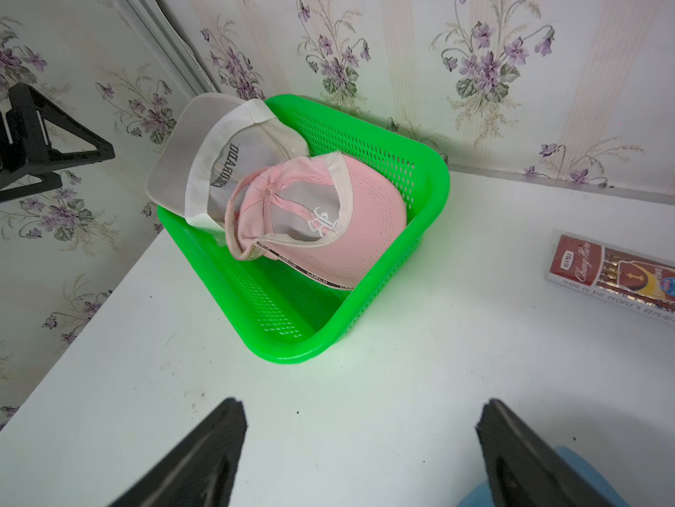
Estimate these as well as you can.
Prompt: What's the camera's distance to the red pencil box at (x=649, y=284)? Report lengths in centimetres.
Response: 25

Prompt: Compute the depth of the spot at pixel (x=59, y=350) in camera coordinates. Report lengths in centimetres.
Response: 54

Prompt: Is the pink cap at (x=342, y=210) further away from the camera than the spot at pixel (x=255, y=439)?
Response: yes

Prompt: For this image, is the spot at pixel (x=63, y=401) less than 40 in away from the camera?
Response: yes

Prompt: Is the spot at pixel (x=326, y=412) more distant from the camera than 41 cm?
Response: no

